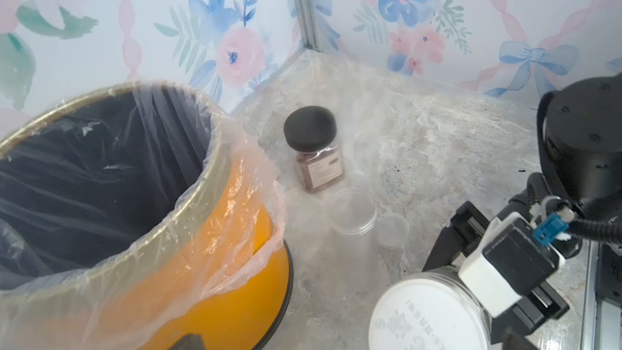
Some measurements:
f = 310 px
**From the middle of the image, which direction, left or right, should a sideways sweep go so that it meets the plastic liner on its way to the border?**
Left.

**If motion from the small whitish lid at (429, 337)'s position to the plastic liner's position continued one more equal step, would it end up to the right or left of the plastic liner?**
Left.

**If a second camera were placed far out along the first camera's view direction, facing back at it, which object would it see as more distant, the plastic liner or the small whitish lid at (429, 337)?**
The small whitish lid.

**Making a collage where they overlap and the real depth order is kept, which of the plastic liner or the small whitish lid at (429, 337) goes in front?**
The small whitish lid.

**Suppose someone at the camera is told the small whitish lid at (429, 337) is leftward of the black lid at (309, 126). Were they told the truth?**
No.

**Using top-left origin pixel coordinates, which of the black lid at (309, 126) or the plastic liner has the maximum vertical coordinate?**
The plastic liner.

